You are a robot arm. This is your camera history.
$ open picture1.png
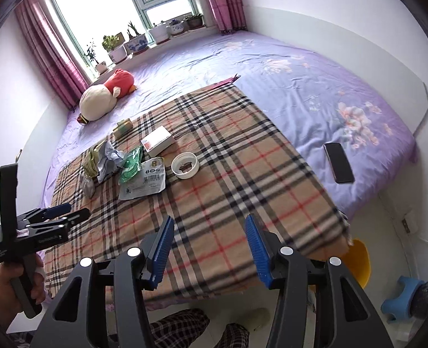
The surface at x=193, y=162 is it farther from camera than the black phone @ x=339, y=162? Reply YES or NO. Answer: NO.
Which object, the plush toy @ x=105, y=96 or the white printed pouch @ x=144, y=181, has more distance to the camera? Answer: The plush toy is deeper.
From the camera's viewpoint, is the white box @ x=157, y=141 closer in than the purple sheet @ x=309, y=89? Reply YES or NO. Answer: YES.
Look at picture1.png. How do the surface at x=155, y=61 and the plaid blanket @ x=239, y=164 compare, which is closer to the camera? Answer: Looks like the plaid blanket @ x=239, y=164.
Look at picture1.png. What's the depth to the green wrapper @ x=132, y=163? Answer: Around 25.2cm.
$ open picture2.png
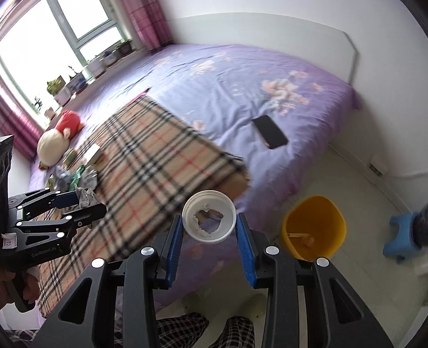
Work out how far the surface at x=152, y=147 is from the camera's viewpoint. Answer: 26.6cm or so.
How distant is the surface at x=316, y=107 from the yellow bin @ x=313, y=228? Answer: I'd say 50.8cm.
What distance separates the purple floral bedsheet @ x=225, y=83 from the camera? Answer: Approximately 78.8cm.
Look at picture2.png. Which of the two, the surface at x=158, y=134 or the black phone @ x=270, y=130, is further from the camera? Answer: The black phone @ x=270, y=130 is further away.
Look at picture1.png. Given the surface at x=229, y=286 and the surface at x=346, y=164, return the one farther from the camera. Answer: That would be the surface at x=346, y=164.
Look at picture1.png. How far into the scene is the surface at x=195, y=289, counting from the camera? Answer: Its depth is about 15.4cm.
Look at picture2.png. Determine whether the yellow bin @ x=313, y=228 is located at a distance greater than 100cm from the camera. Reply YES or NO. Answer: NO.
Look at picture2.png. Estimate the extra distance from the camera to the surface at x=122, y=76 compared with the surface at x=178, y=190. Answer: It's 115.1cm deeper.
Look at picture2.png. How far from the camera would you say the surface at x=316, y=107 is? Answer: It's roughly 54.9cm from the lens.
